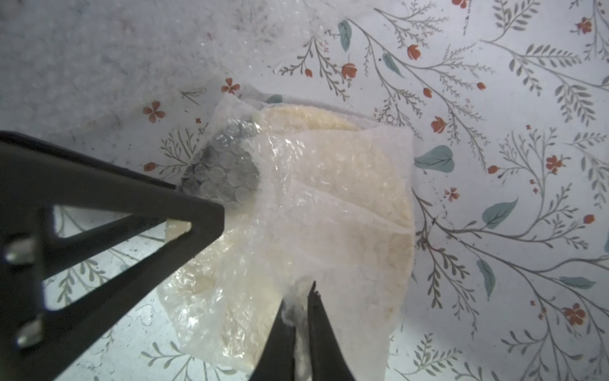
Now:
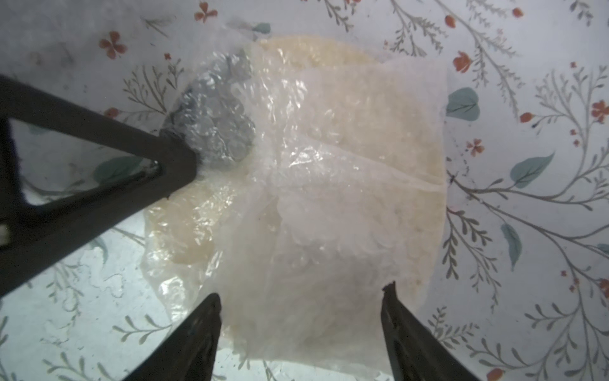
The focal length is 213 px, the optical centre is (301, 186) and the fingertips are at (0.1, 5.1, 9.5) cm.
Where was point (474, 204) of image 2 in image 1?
[452, 242]
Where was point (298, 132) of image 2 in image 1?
[297, 181]
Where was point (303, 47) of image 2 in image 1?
[299, 114]
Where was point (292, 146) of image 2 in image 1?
[290, 192]
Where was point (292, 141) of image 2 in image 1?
[291, 187]
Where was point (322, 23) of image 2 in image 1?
[324, 94]
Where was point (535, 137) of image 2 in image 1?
[501, 185]
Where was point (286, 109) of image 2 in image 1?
[287, 161]
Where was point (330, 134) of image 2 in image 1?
[323, 183]
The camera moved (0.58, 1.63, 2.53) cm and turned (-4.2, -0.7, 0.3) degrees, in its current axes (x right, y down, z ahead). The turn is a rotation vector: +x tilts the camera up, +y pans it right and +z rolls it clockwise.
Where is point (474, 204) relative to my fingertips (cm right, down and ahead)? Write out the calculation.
In image 1: (452, 242)
Lens distortion: small, but non-square pixels can throw off triangulation
Depth by eye ≈ 13.4 cm
Right of the camera = (x - centre x) · depth / focal length = (474 - 301) · 13.4 / 213 = 10.9 cm
Down from the camera = (y - centre y) · depth / focal length = (204 - 186) · 13.4 / 213 = 1.1 cm
From the fingertips = (right, down, depth) - fingertips = (10.9, 1.1, 13.4) - (0.1, 5.1, 9.5) = (10.8, -4.0, 3.9) cm
If I closed now, would that point be between the fingertips? no
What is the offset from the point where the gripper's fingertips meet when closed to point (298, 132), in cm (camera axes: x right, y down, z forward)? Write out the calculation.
In image 1: (297, 181)
Lens distortion: small, but non-square pixels can throw off triangulation
Depth by eye ≈ 12.1 cm
Right of the camera ≈ -0.2 cm
Down from the camera ≈ -2.9 cm
From the fingertips = (right, down, depth) - fingertips = (-0.2, -2.9, 12.1) - (0.1, 5.1, 9.5) = (-0.3, -8.0, 2.6) cm
If I closed now, would that point be between the fingertips? no
